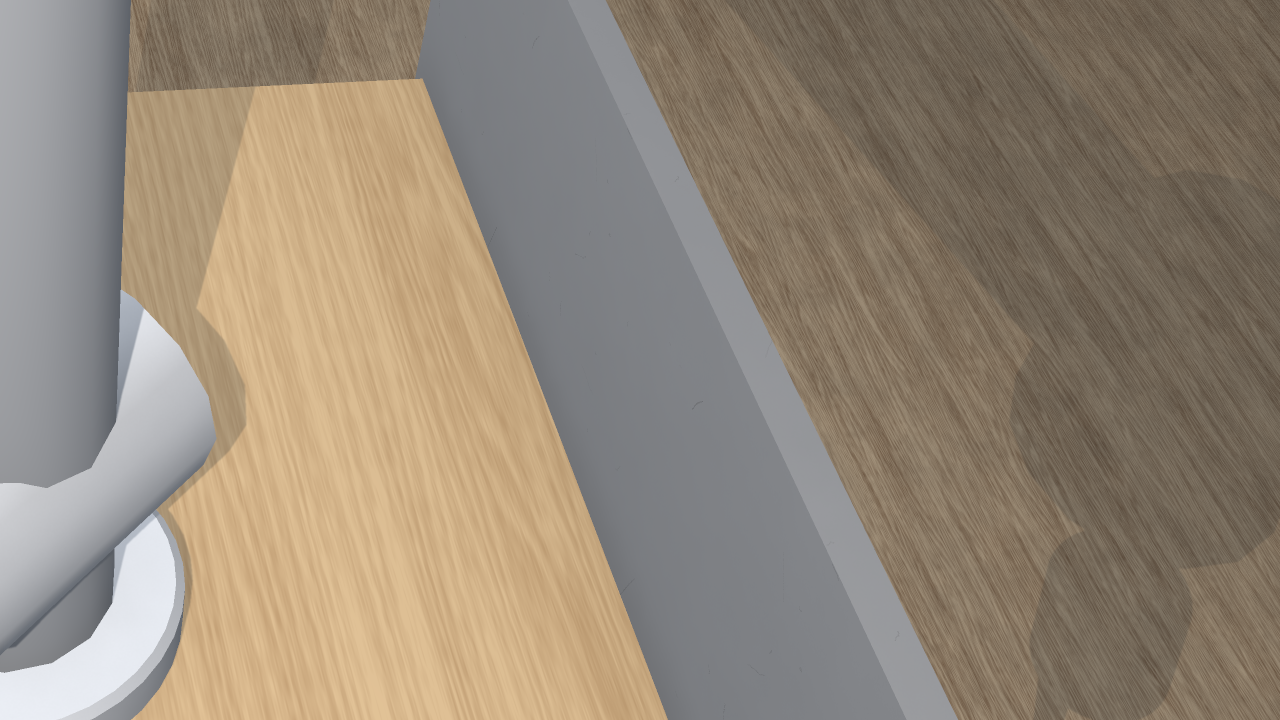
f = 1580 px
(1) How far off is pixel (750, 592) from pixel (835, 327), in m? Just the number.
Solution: 1.219
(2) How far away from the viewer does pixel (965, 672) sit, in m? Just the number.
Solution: 1.611
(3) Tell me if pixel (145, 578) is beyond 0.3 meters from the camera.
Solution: Yes.
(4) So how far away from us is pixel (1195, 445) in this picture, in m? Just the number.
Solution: 1.902
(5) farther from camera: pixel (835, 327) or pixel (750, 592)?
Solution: pixel (835, 327)
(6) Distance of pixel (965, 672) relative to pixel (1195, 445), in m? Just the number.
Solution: 0.494
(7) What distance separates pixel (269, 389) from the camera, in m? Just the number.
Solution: 0.828
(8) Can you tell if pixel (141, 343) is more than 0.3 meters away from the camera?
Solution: Yes.
